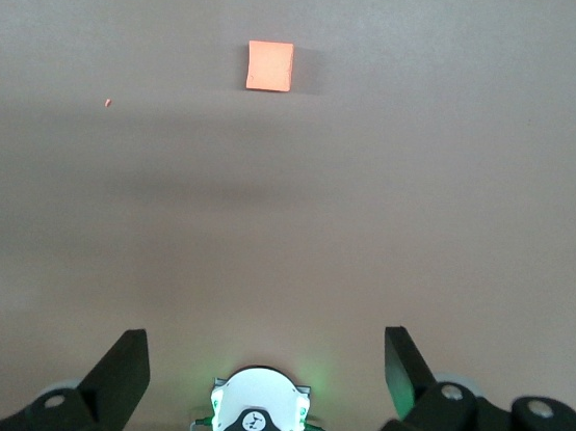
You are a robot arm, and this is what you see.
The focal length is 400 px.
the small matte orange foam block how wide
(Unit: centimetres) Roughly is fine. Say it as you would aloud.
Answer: Six centimetres
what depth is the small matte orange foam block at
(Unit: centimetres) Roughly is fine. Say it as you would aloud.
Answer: Fifty-four centimetres
